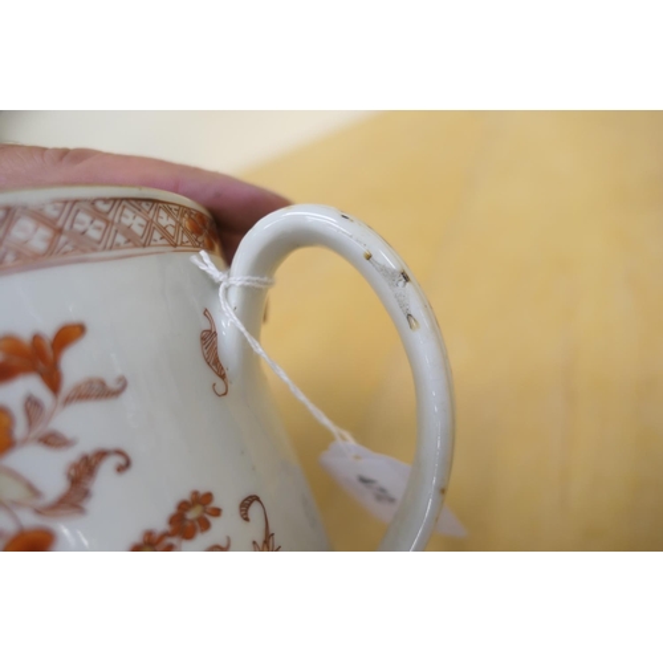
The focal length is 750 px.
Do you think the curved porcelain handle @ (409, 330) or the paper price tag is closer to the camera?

The curved porcelain handle is nearer.

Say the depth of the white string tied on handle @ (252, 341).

19.1 cm or so.

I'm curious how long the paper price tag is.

It's about 4.9 cm long.

